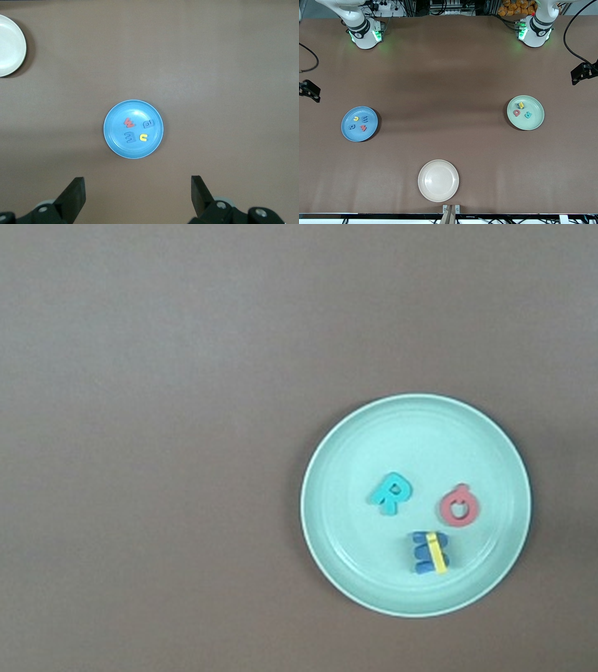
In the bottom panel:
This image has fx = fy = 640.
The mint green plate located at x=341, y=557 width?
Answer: It measures about 19.9 cm.
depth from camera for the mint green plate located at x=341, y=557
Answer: Its depth is about 58.7 cm.
